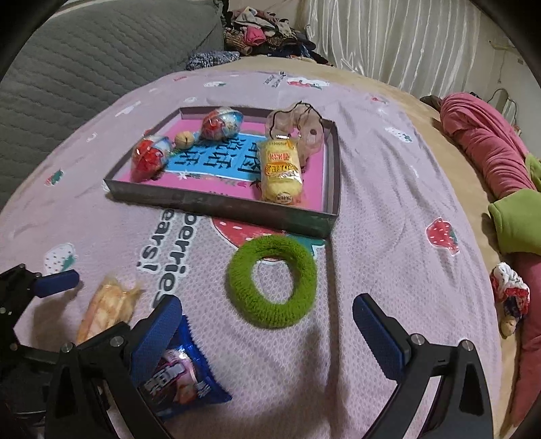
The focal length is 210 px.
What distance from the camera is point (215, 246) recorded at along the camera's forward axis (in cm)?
19.3

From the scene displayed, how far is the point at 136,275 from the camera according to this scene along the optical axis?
0.546 feet

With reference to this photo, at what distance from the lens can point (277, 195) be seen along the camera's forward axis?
0.660 ft

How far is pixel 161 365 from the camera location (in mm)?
100

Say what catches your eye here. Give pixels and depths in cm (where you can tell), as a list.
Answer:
- green hair ring (274, 280)
- shallow grey tray (216, 203): 20.4 cm
- wrapped yellow cake (105, 307): 11.8 cm
- small doll (511, 297)
- blue cookie packet (179, 375): 10.0 cm
- grey quilted headboard (85, 54)

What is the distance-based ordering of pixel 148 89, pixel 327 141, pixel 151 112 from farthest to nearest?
pixel 148 89
pixel 151 112
pixel 327 141

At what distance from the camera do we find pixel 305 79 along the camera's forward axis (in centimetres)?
57.8

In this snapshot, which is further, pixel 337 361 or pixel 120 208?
pixel 120 208

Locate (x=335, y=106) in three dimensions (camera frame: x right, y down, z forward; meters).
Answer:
(0.158, -0.309, 0.405)

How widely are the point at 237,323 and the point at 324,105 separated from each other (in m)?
0.48

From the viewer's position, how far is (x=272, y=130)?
249 millimetres

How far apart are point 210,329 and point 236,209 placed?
116 mm

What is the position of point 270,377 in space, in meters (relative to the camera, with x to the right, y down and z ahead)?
(0.001, 0.100, 0.122)

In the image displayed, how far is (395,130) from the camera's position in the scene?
38.4 centimetres

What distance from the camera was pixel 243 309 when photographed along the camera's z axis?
153 mm

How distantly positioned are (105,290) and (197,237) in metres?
0.10

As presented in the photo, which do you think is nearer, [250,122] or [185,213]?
[185,213]

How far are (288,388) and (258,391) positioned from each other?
2.2 cm
